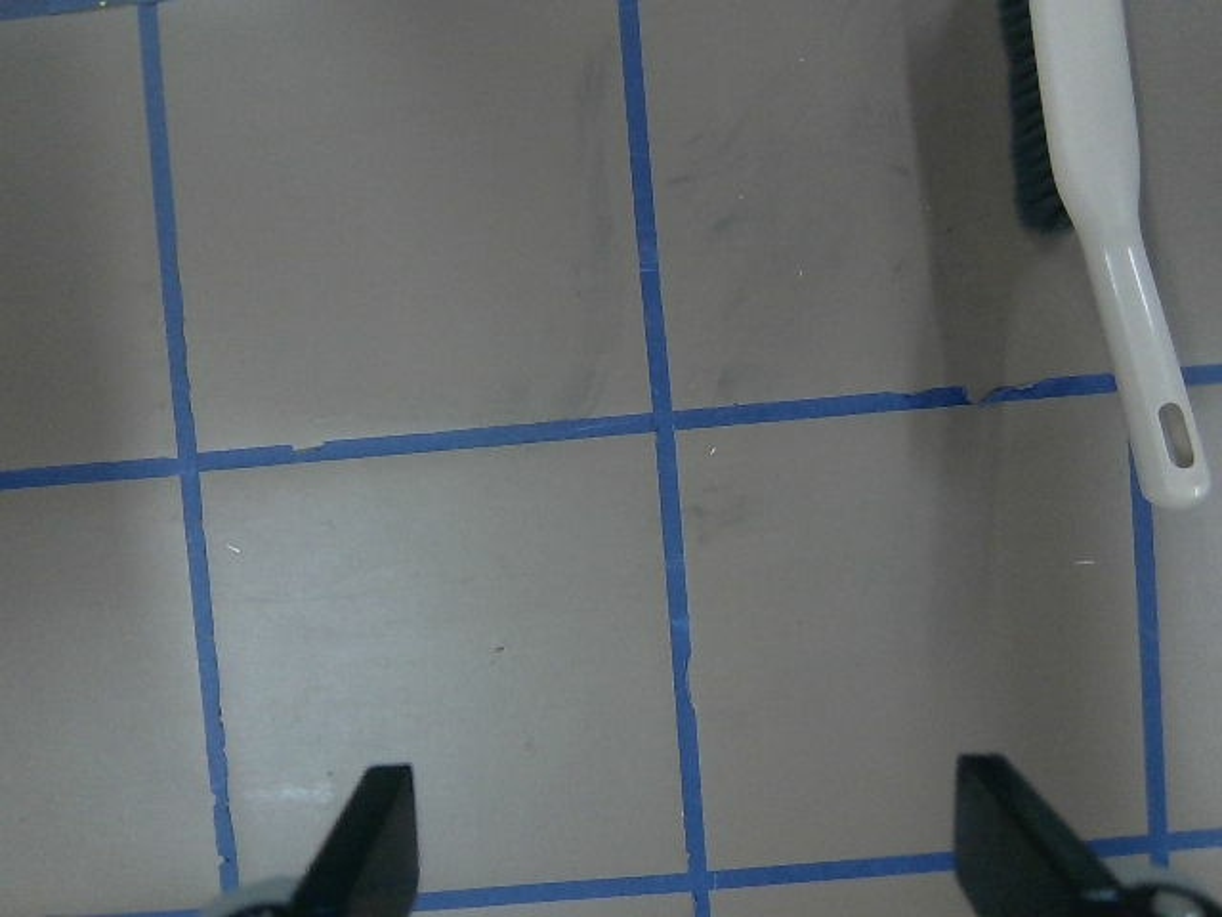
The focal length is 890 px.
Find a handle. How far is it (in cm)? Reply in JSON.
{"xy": [1169, 457], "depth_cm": 35.8}
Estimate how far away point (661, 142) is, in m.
0.44
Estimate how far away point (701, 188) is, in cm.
44.3
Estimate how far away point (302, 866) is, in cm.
46.2
